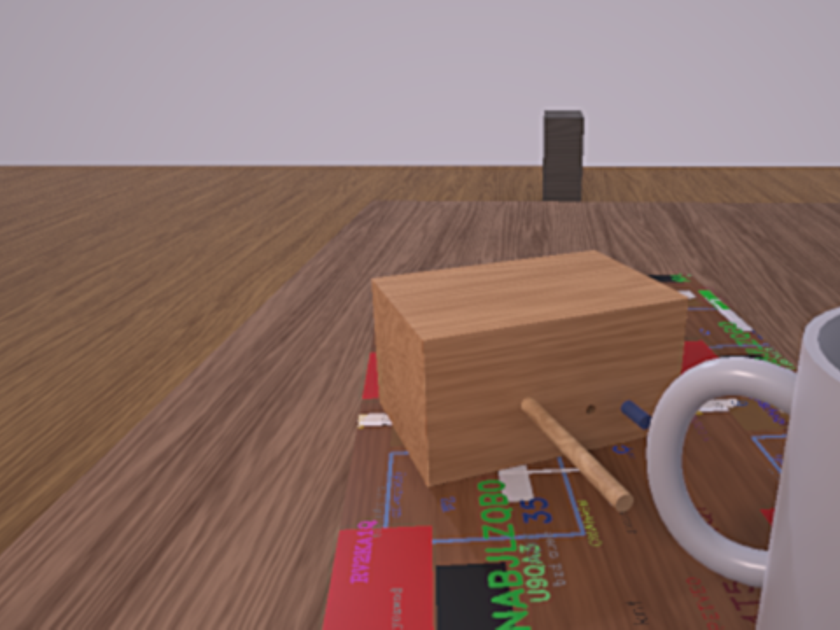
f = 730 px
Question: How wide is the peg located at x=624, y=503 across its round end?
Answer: 0.006 meters

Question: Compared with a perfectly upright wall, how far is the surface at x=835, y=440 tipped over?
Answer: 0°

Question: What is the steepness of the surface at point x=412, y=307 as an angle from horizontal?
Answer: 0°

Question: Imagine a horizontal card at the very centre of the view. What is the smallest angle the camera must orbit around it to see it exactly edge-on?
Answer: 21°

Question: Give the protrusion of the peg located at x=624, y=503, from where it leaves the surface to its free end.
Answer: 0.070 meters

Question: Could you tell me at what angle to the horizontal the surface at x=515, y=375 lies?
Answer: 90°

